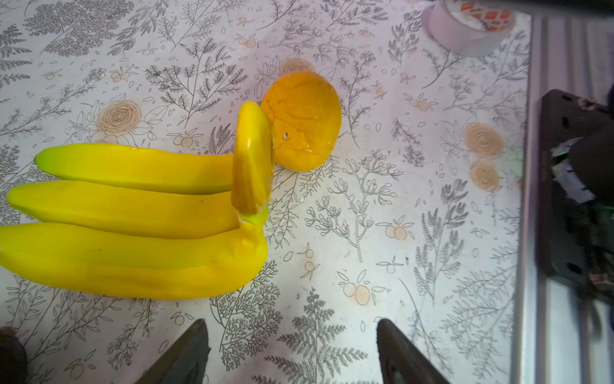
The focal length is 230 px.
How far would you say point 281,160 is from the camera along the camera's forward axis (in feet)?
0.576

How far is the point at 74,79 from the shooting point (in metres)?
0.222

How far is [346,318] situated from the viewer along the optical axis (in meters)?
0.160

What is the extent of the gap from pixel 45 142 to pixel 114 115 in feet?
0.196

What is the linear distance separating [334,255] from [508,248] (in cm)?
14.6

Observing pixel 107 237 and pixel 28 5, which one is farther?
pixel 28 5

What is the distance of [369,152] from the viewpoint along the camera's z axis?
0.219m

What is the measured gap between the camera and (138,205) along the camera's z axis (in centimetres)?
14.7

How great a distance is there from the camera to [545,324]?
174 millimetres

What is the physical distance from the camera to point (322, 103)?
6.08 inches

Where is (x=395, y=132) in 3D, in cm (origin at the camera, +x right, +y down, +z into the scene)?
(8.7, -5.5, 23.2)

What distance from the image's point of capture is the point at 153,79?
9.05 inches

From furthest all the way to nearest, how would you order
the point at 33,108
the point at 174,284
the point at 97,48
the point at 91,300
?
the point at 97,48 > the point at 33,108 > the point at 91,300 > the point at 174,284

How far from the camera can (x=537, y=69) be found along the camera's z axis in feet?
0.950

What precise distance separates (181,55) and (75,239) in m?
0.205

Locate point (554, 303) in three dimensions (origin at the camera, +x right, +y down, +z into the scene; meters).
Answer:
(0.189, 0.079, 0.181)

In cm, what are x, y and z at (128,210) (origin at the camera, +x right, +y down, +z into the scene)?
(-11.9, 1.2, 14.4)

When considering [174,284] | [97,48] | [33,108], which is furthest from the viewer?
[97,48]

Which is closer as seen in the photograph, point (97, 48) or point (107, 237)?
point (107, 237)

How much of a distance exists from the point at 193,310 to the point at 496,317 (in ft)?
0.722

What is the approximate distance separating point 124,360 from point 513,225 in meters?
0.312

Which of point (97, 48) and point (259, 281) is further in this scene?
point (97, 48)

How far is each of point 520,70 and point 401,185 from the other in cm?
22.4
